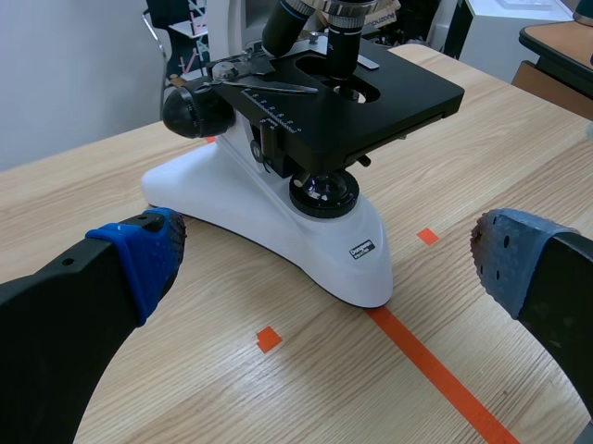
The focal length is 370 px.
### Of the spot at (402, 226) and the spot at (105, 80), is the latter farther from the camera?
Yes.

### Between the spot at (282, 215) and the spot at (498, 177), how far is it, in centimeters?
Approximately 32.7cm.

### If I'm looking through this camera, how far away is the spot at (402, 166), in centimeters?
Approximately 49.9cm.

